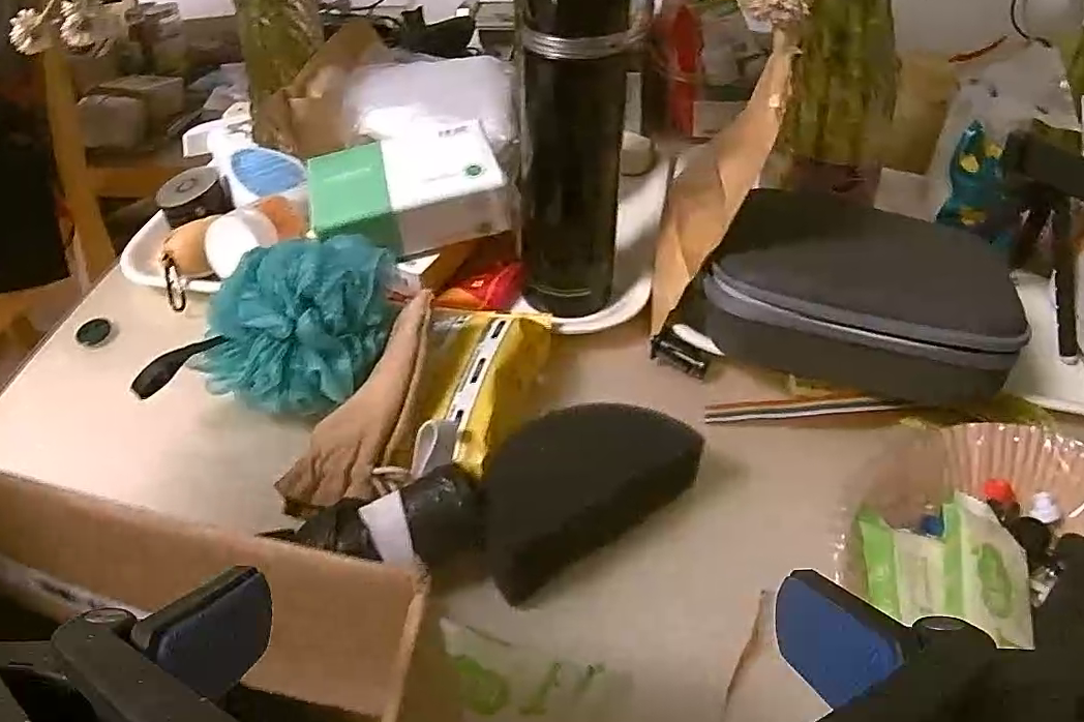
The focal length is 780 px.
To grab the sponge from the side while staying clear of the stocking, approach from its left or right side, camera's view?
right
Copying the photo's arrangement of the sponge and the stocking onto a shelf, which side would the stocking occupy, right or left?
left
